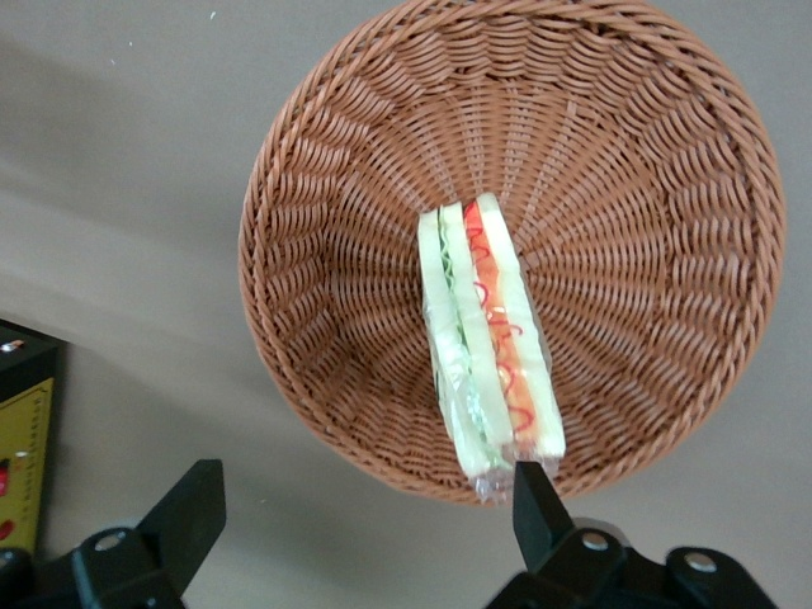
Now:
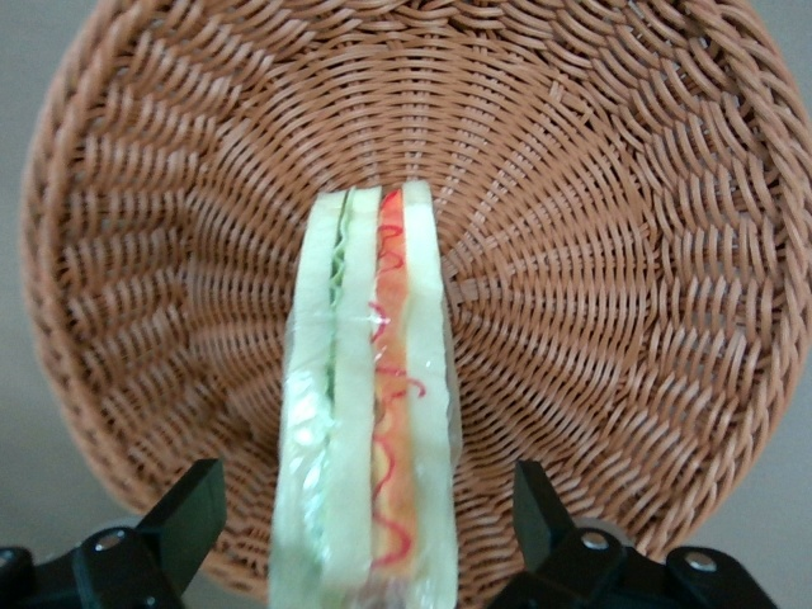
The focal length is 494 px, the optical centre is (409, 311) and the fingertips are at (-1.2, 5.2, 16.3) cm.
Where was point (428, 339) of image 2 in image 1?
[517, 298]
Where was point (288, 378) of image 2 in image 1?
[435, 338]
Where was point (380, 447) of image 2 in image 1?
[502, 368]
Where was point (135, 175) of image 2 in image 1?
[296, 227]
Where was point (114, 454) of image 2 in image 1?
[318, 413]
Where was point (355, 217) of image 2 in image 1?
[449, 227]
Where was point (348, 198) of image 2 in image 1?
[440, 215]
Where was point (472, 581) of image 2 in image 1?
[570, 462]
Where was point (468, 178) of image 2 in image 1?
[519, 182]
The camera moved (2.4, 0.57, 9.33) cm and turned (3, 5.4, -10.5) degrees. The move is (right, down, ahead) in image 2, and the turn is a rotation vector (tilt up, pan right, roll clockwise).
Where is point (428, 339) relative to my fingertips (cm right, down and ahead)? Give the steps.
In image 1: (517, 298)
Lens distortion: small
Without the rotation = (517, 298) rotated by (-3, -5.4, 10.5) degrees = (468, 339)
Shift in x = 468 - 428 = 40 px
Pixels from centre = 468 - 409 = 59 px
Depth = (focal length * move right - pixels from centre * move ahead) / shift = (494 * 2.4 - 59 * 9.33) / 40 = (1185.6 - 550.47) / 40 = 635.13 / 40 = 15.9 cm
Right of the camera = (x - centre x) * depth / focal length = (428 - 409) * 15.9 / 494 = 0.6 cm
Down from the camera = (y - centre y) * depth / focal length = (339 - 311) * 15.9 / 494 = 0.9 cm
From the fingertips = (right, down, depth) - fingertips = (0.6, 0.9, 15.9) - (-1.2, 5.2, 16.3) = (1.8, -4.3, -0.4) cm
Between the fingers? no
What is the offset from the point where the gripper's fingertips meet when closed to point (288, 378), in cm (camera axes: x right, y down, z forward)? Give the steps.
In image 1: (435, 338)
Lens distortion: small
Without the rotation = (435, 338) rotated by (-3, -5.4, 10.5) degrees = (381, 364)
Shift in x = 381 - 288 = 93 px
Pixels from centre = 381 - 409 = -28 px
Depth = (focal length * move right - pixels from centre * move ahead) / shift = (494 * 2.4 - (-28) * 9.33) / 93 = (1185.6 - (-261.24)) / 93 = 1446.84 / 93 = 15.6 cm
Right of the camera = (x - centre x) * depth / focal length = (288 - 409) * 15.6 / 494 = -3.8 cm
Down from the camera = (y - centre y) * depth / focal length = (378 - 311) * 15.6 / 494 = 2.1 cm
From the fingertips = (right, down, depth) - fingertips = (-3.8, 2.1, 15.6) - (-1.2, 5.2, 16.3) = (-2.6, -3.1, -0.7) cm
Between the fingers? no
